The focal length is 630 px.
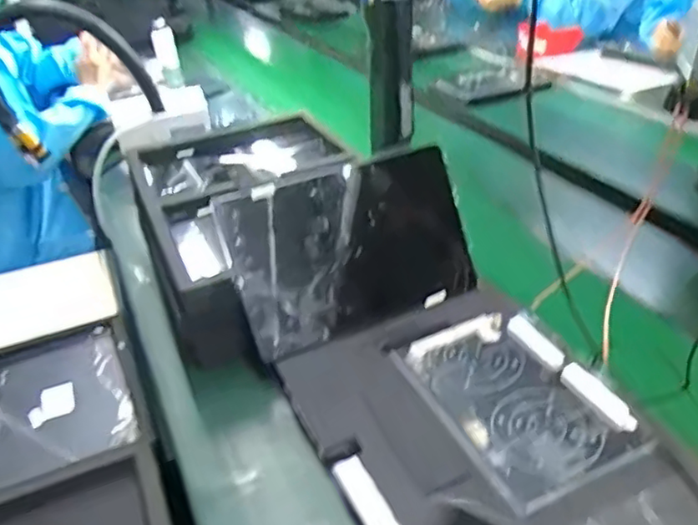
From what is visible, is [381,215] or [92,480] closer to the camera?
[92,480]

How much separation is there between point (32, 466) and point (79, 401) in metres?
0.111

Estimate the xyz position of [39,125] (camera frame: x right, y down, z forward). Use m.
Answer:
(-0.529, -0.232, 1.090)

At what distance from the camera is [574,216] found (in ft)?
3.468

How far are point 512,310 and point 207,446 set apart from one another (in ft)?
1.096

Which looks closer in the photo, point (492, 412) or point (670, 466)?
point (670, 466)

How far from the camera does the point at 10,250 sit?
1.221 metres

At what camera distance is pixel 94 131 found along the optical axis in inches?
46.28

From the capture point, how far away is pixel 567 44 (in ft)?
5.450

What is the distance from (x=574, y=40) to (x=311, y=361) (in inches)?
53.83

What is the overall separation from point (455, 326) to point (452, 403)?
0.110 m

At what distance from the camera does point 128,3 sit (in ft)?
5.323

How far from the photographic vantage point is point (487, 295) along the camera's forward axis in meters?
0.670

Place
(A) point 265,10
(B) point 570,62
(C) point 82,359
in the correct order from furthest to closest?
(A) point 265,10 → (B) point 570,62 → (C) point 82,359

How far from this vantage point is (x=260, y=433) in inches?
23.00

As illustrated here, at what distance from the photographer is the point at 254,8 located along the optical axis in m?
2.150

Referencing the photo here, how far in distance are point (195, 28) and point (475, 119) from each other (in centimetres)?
88.5

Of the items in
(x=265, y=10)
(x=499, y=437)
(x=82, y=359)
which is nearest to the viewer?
(x=499, y=437)

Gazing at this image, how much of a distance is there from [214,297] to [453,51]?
4.064 ft

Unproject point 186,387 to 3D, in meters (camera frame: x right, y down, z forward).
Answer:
(-0.180, 0.139, 0.692)

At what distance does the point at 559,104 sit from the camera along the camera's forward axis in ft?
4.329

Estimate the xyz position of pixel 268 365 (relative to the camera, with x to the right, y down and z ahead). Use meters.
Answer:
(-0.081, 0.104, 0.629)
